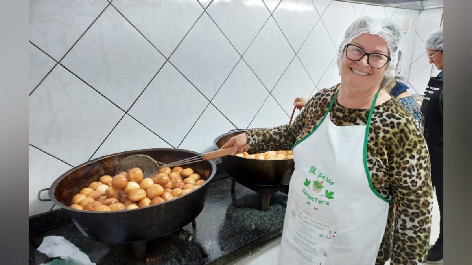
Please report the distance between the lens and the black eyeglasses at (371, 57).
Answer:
Estimated at 104.4 cm.
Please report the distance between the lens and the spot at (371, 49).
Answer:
Estimated at 105.5 cm.
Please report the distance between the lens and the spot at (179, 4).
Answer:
Estimated at 149.4 cm.
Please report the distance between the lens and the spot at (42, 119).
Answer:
Estimated at 124.7 cm.
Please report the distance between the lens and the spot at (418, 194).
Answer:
Estimated at 96.9 cm.
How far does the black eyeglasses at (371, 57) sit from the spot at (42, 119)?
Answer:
approx 116.8 cm
